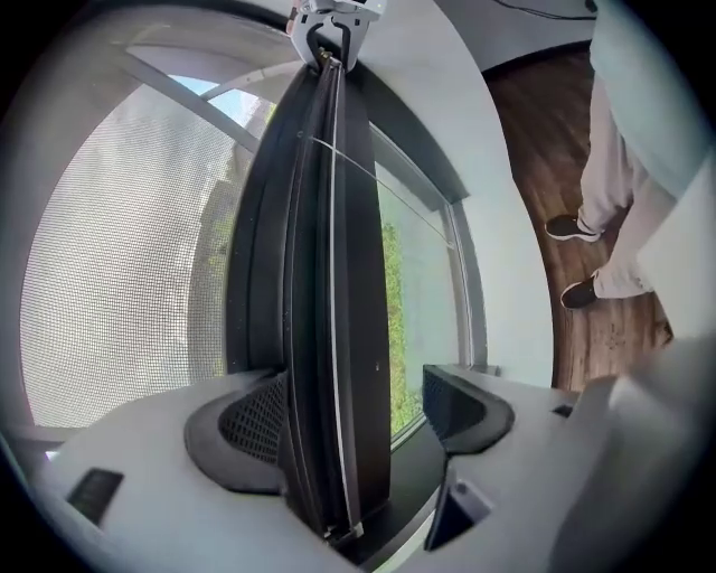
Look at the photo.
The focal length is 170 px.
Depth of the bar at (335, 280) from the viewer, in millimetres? 124 millimetres
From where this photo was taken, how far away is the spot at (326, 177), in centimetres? 14 centimetres
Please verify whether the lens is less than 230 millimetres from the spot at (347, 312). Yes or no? yes
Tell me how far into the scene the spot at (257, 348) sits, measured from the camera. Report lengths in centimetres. 8 centimetres
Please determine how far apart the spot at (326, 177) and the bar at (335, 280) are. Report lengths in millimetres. 97 millimetres
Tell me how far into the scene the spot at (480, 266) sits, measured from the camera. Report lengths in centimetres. 71 centimetres
